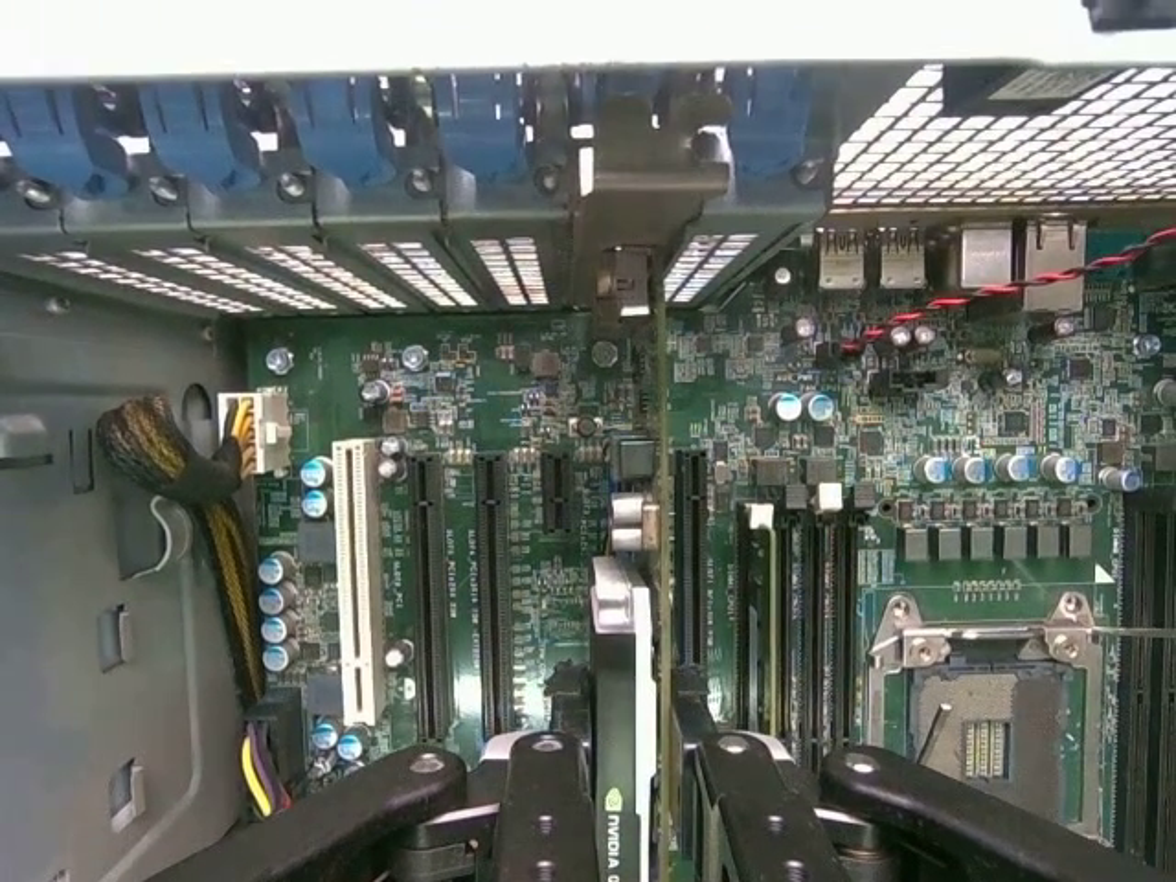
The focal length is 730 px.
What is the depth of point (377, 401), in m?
0.22
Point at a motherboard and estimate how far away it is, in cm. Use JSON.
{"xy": [901, 522], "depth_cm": 22.8}
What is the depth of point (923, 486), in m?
0.23
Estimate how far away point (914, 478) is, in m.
0.23
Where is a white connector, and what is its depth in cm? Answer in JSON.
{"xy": [271, 405], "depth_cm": 20.9}
